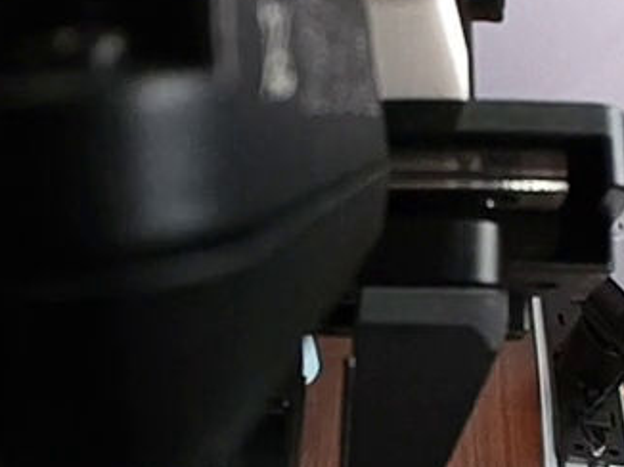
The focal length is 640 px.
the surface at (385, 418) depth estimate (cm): 8.4
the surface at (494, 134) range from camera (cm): 8.8
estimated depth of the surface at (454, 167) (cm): 9.2
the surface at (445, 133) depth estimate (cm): 8.9
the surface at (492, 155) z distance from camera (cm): 9.1
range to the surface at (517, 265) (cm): 10.3
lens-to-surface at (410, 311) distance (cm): 8.3
